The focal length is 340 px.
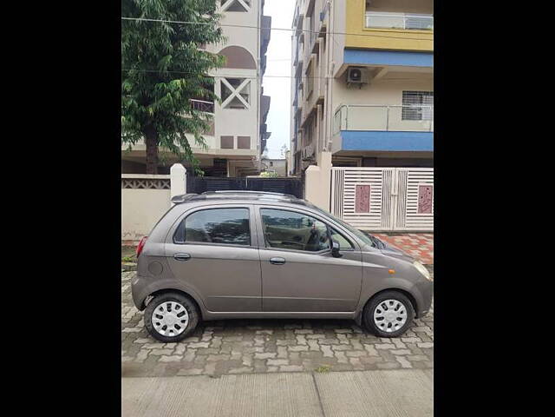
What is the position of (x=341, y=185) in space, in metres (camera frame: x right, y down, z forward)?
(1.80, -0.65, 9.58)

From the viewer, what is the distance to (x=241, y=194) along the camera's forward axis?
4.01 meters

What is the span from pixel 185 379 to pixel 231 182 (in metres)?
7.59

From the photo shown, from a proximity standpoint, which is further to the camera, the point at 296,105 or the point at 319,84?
the point at 296,105

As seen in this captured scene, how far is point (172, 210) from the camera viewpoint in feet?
11.8

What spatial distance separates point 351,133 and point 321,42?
699 cm

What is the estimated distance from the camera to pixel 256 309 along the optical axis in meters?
3.48

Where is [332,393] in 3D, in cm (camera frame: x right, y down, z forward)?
(43, 144, 264)

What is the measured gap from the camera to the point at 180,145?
28.5 ft

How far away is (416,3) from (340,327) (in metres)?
12.9

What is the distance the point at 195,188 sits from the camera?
9.61 m

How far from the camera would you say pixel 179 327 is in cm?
348

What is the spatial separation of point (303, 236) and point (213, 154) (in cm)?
999

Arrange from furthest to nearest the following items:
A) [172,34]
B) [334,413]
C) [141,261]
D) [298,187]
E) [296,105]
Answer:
[296,105], [298,187], [172,34], [141,261], [334,413]

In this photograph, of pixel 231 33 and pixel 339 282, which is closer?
pixel 339 282

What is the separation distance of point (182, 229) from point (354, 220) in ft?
22.6

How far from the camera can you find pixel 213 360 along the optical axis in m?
3.12

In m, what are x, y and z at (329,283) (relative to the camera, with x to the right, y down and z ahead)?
(0.54, 0.77, 3.48)

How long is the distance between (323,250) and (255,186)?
6.71 metres

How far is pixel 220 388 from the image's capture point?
2.69 m

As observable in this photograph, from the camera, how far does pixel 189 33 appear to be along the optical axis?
23.2 ft

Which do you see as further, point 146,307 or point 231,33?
point 231,33

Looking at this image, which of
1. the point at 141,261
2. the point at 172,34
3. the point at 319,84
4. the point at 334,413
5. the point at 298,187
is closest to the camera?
the point at 334,413
